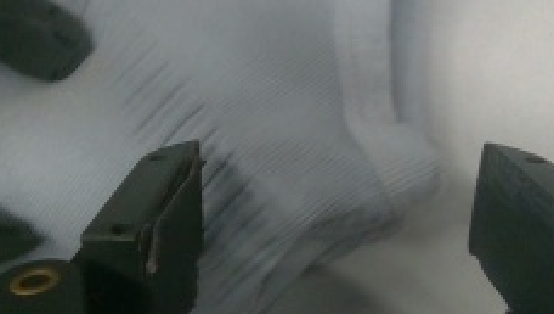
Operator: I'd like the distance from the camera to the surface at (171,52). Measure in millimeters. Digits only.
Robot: 134
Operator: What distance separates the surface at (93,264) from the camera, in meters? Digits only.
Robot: 0.066
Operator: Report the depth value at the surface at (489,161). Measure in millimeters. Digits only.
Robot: 95
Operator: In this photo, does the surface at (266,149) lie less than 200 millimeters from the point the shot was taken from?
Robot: Yes.
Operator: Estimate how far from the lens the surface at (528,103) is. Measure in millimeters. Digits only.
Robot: 151
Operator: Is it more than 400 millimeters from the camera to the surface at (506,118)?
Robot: No.
